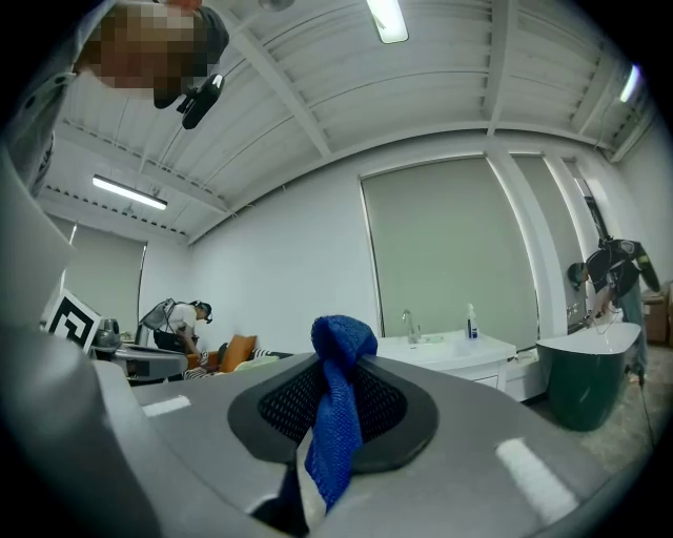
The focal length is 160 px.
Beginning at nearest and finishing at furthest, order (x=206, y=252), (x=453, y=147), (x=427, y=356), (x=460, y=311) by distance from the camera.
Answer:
1. (x=427, y=356)
2. (x=460, y=311)
3. (x=453, y=147)
4. (x=206, y=252)

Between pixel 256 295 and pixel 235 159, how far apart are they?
5.773 feet

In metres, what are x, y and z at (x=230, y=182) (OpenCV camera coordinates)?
(-1.535, -1.307, 1.880)

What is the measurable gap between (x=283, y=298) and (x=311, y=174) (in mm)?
1586

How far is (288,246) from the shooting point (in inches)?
69.73

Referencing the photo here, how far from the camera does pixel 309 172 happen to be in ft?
6.154

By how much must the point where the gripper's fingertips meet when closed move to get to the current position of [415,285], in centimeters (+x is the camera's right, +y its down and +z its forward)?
(71.6, 6.6, 122.1)

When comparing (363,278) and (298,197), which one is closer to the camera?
(363,278)

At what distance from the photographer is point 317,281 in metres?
1.540

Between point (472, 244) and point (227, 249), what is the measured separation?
323.6 cm

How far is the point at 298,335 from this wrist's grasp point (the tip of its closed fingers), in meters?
1.568

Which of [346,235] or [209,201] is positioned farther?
[209,201]

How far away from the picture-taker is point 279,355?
1.460m

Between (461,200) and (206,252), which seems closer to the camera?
(461,200)

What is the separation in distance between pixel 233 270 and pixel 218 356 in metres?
1.250

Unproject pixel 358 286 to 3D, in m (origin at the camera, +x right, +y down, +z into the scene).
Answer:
(0.189, 0.126, 1.372)

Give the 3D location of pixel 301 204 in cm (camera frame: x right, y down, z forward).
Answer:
(-42.8, -82.6, 182.5)

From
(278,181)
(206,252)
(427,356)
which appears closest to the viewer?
(427,356)

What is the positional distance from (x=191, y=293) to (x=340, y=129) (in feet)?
12.815

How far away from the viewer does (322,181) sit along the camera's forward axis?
1.769 meters

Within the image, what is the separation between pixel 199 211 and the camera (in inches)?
89.49

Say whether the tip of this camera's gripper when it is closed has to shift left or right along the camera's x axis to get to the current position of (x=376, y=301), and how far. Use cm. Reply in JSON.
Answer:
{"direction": "right", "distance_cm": 36.5}

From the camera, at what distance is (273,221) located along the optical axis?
1958 mm

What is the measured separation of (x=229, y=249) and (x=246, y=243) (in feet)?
1.470

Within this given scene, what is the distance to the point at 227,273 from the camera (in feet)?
7.175

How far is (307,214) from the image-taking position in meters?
1.753

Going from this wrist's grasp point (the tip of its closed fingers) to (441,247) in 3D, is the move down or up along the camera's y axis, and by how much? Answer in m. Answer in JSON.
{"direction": "up", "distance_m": 0.277}
